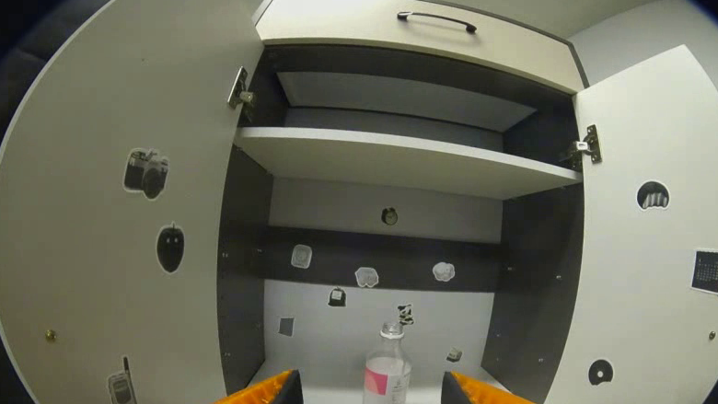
What's the camera's distance to the surface at (196, 93)? Answer in mm. -> 214 millimeters
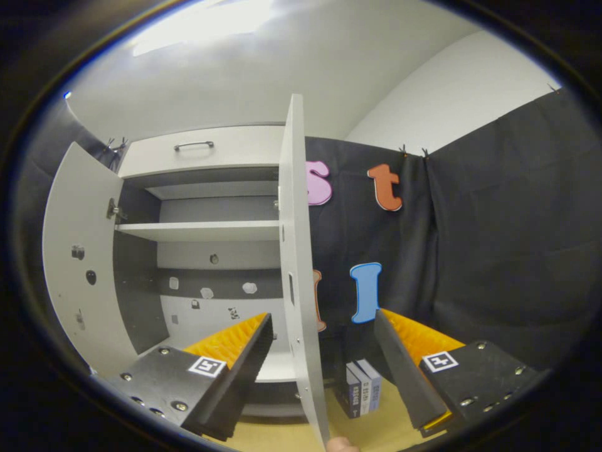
What's the camera's distance to the handle at (194, 145)? Answer in mm. -> 464 millimeters
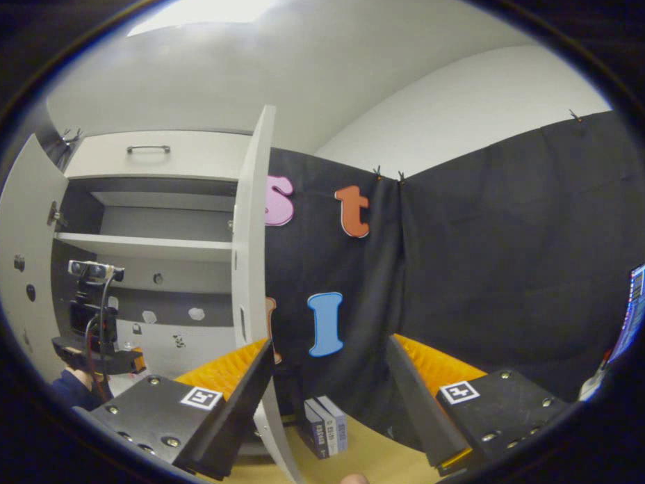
What's the camera's distance to the surface at (279, 215)? Answer in mm. -> 815 millimeters
